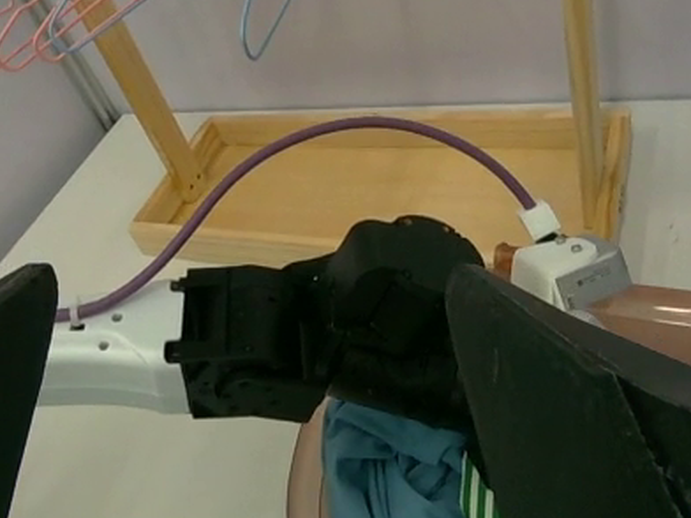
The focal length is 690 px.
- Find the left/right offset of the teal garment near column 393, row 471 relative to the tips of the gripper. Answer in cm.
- My estimate is 9.6 cm to the right.
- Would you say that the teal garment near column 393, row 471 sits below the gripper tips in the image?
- Yes.
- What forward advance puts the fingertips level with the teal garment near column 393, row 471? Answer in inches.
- That'd be 3.0 in.
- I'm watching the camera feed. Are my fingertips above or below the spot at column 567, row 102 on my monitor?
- In the picture, the fingertips are below the spot at column 567, row 102.
